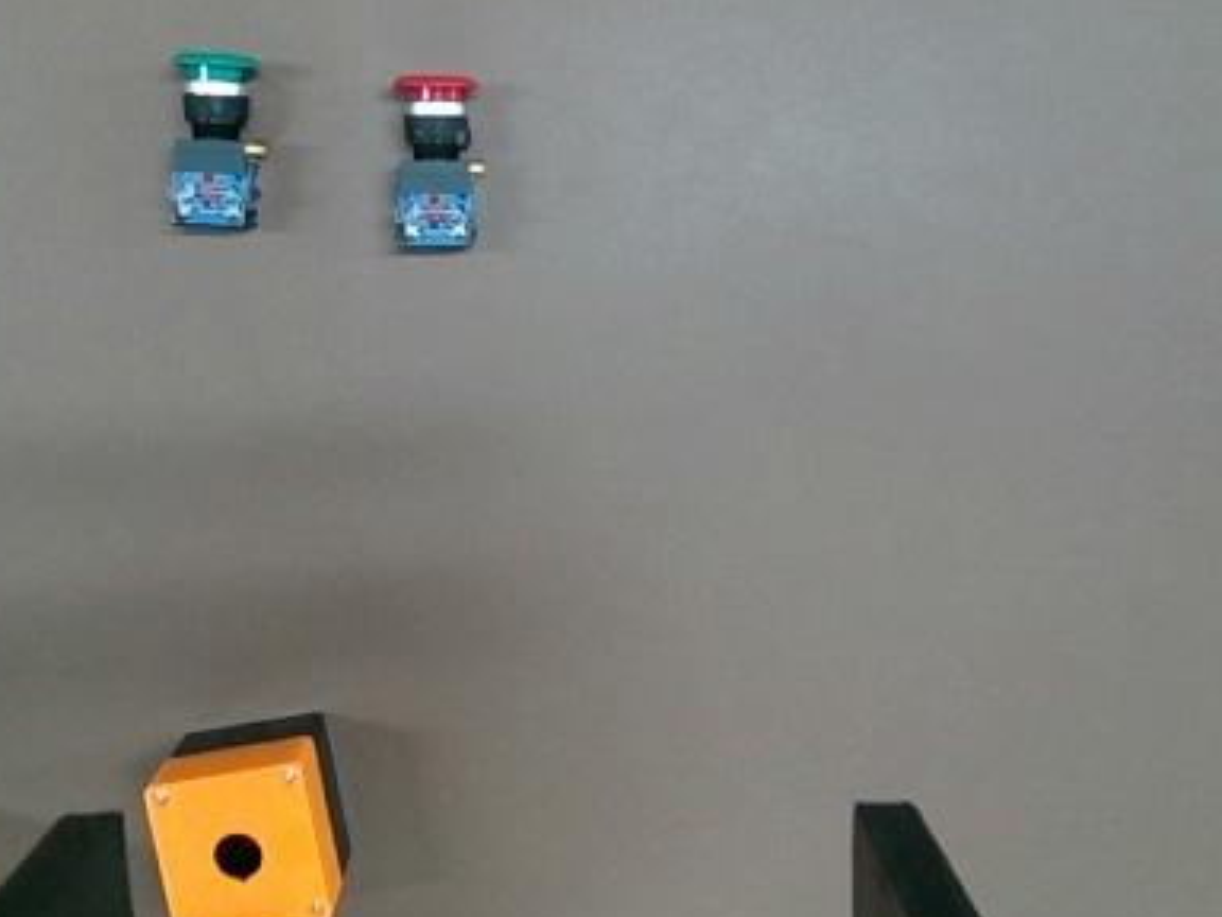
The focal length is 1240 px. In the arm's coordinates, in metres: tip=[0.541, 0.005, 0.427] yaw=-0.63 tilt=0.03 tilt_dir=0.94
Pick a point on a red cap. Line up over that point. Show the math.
Red cap: at (421, 87)
Spot straight below the gripper: (543, 423)
Gap right in the picture: about -0.052 m
Gap up in the picture: about 0.156 m
Picture right, in the arm's axes = (cos(yaw), sin(yaw)) = (cos(-0.63), sin(-0.63)) = (0.808, -0.589)
Picture up, in the arm's axes = (-sin(yaw), cos(yaw)) = (0.589, 0.808)
Move = gap right * picture right + gap up * picture up = -0.052 * (0.808, -0.589) + 0.156 * (0.589, 0.808) = (0.050, 0.157) m
Goal = tip + move = (0.541, 0.005) + (0.050, 0.157) = (0.591, 0.162) m
Distance to move = sqrt(0.050^2 + 0.157^2) = 0.165 m
Lined up already (within 0.02 m)? 0.165 >= 0.02, so no
